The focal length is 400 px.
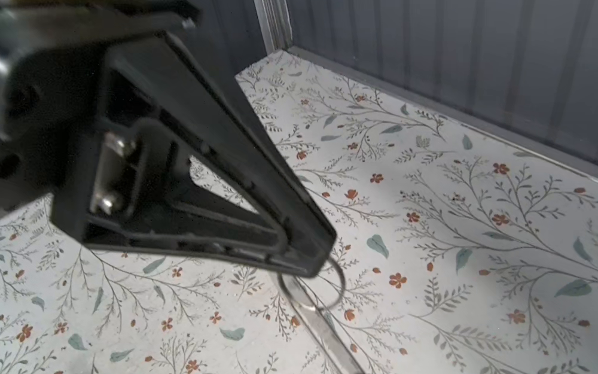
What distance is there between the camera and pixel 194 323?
1.422 ft

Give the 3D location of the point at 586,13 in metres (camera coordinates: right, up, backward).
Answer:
(0.295, 0.168, -0.418)

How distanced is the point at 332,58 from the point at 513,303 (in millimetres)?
550

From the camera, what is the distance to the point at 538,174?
0.480m

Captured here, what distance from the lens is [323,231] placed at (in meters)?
0.123

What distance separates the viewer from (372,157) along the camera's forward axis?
55.4cm

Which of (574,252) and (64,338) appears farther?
(64,338)

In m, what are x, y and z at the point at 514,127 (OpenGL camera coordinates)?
(0.294, 0.078, -0.561)

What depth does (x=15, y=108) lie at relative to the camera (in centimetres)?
8.8

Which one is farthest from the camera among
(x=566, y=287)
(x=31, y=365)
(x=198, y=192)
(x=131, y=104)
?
(x=31, y=365)

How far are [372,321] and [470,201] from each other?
0.589 feet

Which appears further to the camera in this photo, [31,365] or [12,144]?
[31,365]

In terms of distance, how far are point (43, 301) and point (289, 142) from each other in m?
0.376

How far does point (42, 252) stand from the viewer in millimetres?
551

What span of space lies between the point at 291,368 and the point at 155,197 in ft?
0.958

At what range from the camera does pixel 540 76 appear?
494 millimetres

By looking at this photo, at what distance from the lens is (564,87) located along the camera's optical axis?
0.478 metres

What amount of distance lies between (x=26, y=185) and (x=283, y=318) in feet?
1.110

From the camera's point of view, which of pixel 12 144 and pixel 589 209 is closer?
pixel 12 144

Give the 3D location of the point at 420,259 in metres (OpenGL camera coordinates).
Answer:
(0.127, -0.071, -0.435)

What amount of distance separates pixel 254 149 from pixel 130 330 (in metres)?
0.398

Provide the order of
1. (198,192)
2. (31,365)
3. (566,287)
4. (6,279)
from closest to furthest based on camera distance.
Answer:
(198,192) → (566,287) → (31,365) → (6,279)

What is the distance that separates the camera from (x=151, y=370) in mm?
408
